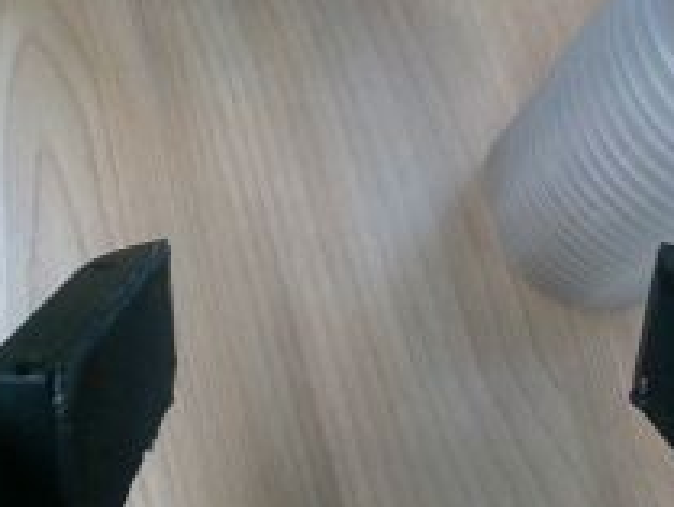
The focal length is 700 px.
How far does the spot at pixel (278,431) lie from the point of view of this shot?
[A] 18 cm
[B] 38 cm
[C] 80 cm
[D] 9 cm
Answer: A
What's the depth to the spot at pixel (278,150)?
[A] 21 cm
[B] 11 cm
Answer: A
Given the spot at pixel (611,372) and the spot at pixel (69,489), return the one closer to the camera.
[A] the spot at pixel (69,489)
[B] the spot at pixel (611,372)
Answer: A
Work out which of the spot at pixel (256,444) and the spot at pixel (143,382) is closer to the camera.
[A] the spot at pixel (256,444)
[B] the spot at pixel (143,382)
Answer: B
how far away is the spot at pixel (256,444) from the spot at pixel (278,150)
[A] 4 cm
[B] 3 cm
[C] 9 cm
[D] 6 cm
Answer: C
